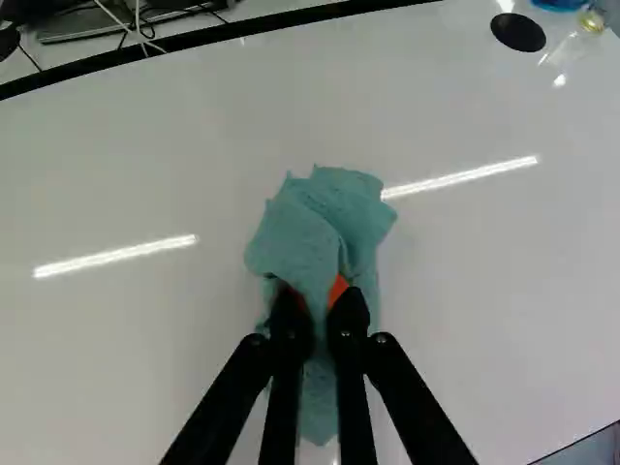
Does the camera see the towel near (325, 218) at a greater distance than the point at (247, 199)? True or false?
False.

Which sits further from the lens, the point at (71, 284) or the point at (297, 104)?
The point at (297, 104).

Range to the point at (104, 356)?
Roughly 22.2 cm.

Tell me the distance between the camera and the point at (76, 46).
Roughly 33.6 cm.

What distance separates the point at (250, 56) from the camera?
Roughly 33.3 cm.

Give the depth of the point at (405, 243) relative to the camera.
Roughly 25.8 cm.

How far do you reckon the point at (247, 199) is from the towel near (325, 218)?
Roughly 15.9 cm.

